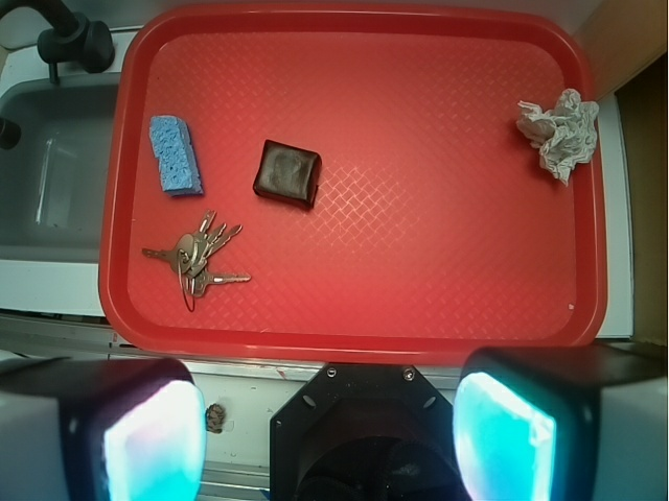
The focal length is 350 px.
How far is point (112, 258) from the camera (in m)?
0.283
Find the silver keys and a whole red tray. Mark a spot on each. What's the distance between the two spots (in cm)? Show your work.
Silver keys: at (197, 261), depth ≈ 28.7 cm
Whole red tray: at (439, 313), depth ≈ 28.3 cm
Difference across the image ≈ 20.6 cm
Depth difference = 28.7 - 28.3 = 0.4 cm
Total distance = sqrt(difference across the image^2 + depth difference^2) = sqrt(20.6^2 + 0.4^2) = 20.6 cm
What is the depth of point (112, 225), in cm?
28.4
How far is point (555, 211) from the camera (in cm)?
28.7
